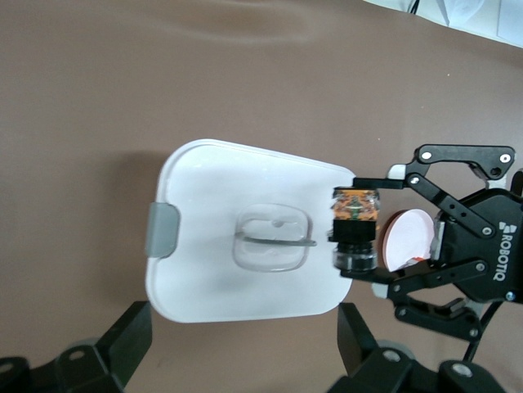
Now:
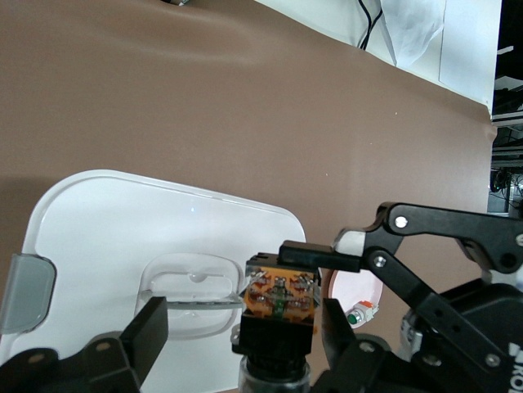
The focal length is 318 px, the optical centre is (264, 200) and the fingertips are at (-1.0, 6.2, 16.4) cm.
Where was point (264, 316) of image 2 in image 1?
[346, 218]
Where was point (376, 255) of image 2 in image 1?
[412, 176]
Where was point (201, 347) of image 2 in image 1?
[280, 280]
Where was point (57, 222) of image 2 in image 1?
[179, 179]
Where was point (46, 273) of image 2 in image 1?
[175, 215]
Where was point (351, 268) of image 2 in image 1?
[397, 186]
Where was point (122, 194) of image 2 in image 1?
[220, 157]
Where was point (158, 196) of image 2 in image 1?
[246, 159]
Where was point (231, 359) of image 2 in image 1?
[303, 291]
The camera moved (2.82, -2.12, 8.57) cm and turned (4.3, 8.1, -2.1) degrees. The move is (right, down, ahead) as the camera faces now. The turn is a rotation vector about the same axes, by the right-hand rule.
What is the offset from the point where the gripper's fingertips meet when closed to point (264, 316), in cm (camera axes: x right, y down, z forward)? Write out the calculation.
Match in image 1: (346, 218)
Lens distortion: small
With the camera's turn undone = (346, 218) rotated by (-4.3, -8.1, 2.1) degrees = (299, 243)
Disparity in y = 243 - 316 = -73 px
Pixels from centre = 243 - 200 = 43 px
Depth = (focal length * move down - pixels from centre * move ahead) / disparity = (318 * (-2.12) - 43 * 8.57) / (-73) = (-674.16 - 368.51) / (-73) = -1042.67 / (-73) = 14.3 cm
Right of the camera = (x - centre x) * depth / focal length = (264 - 264) * 14.3 / 318 = 0.0 cm
Down from the camera = (y - centre y) * depth / focal length = (316 - 200) * 14.3 / 318 = 5.2 cm
From the fingertips = (right, down, depth) - fingertips = (0.0, 5.2, 14.3) - (-1.0, 6.2, 16.4) = (1.0, -1.0, -2.1) cm
Between the fingers? maybe
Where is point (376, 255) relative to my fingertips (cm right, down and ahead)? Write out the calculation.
Match in image 1: (412, 176)
Lens distortion: small
With the camera's turn undone = (412, 176) rotated by (-4.3, -8.1, 2.1) degrees = (360, 205)
Disparity in y = 205 - 255 = -50 px
Pixels from centre = 205 - 200 = 5 px
Depth = (focal length * move down - pixels from centre * move ahead) / disparity = (318 * (-2.12) - 5 * 8.57) / (-50) = (-674.16 - 42.85) / (-50) = -717.01 / (-50) = 14.3 cm
Right of the camera = (x - centre x) * depth / focal length = (376 - 264) * 14.3 / 318 = 5.0 cm
Down from the camera = (y - centre y) * depth / focal length = (255 - 200) * 14.3 / 318 = 2.5 cm
From the fingertips = (right, down, depth) - fingertips = (5.0, 2.5, 14.3) - (-1.0, 6.2, 16.4) = (6.0, -3.7, -2.1) cm
Between the fingers? no
